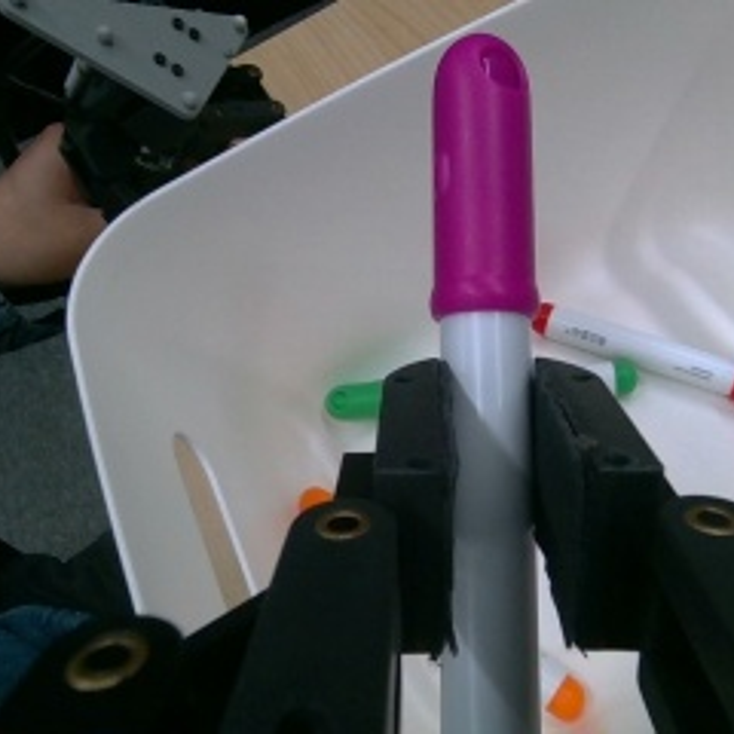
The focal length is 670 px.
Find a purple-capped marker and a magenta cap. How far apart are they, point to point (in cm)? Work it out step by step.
Purple-capped marker: at (481, 295), depth: about 9.8 cm
Magenta cap: at (481, 87), depth: about 10.4 cm
Gap in the image plane: about 3.3 cm
Depth gap = 10.4 - 9.8 = 0.6 cm
Total distance = sqrt(gap in the image plane^2 + depth gap^2) = sqrt(3.3^2 + 0.6^2) = 3.4 cm
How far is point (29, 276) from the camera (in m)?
0.323
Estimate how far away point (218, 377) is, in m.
0.237
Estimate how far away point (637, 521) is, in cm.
7.5
